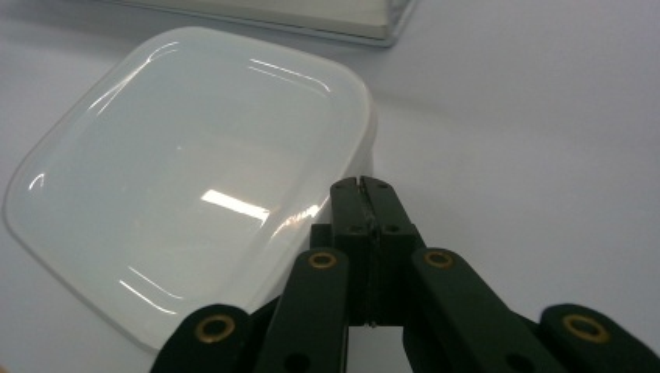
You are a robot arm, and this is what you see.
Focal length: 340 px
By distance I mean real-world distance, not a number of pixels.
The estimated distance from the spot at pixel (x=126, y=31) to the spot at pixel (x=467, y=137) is 28.6 cm.
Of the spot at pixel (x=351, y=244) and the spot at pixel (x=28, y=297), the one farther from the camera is the spot at pixel (x=28, y=297).
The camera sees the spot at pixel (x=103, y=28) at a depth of 29.3 cm.
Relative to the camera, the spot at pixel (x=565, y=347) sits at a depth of 5.2 cm.
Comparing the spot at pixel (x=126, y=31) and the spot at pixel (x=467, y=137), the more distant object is the spot at pixel (x=126, y=31).
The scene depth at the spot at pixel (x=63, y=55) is 28.5 cm.
